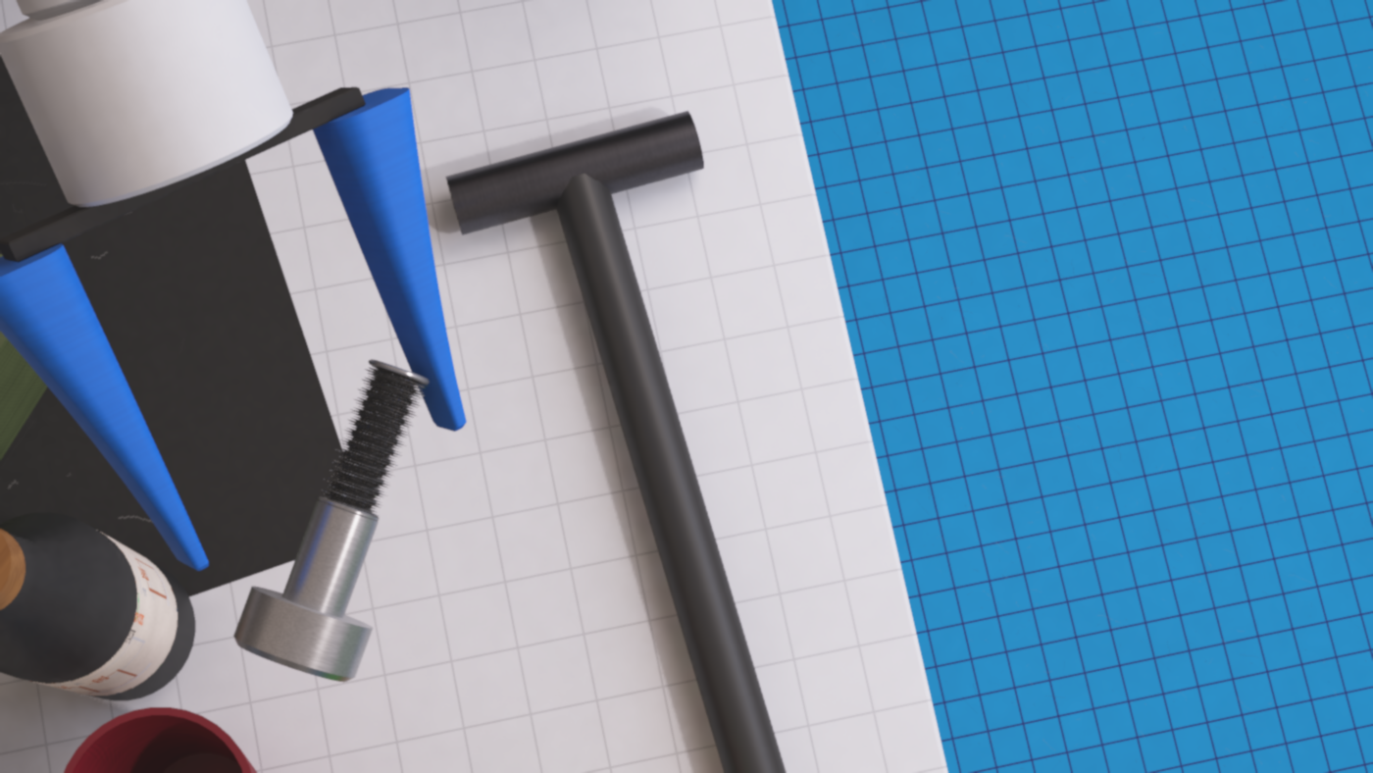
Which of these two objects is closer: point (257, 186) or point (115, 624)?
point (115, 624)

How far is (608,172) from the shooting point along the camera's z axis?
0.916m

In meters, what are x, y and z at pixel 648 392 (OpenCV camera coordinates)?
(-0.016, 0.003, 0.896)

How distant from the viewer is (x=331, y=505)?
0.624 m

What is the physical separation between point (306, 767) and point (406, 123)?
367 millimetres

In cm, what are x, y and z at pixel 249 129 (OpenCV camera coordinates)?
(-11.8, -6.9, 57.1)

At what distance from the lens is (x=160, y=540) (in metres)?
0.901

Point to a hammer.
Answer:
[640, 391]

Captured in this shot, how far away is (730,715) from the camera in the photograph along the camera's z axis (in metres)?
0.871

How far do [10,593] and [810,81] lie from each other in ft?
4.177

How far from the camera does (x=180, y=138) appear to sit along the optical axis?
0.560m

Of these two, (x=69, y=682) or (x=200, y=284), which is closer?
(x=69, y=682)

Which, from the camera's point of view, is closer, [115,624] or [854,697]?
[115,624]

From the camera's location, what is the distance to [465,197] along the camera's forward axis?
0.909m

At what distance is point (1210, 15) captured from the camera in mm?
1888

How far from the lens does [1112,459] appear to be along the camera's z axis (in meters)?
1.802

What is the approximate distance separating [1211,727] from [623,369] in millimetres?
1020

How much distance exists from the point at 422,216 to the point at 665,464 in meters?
0.290
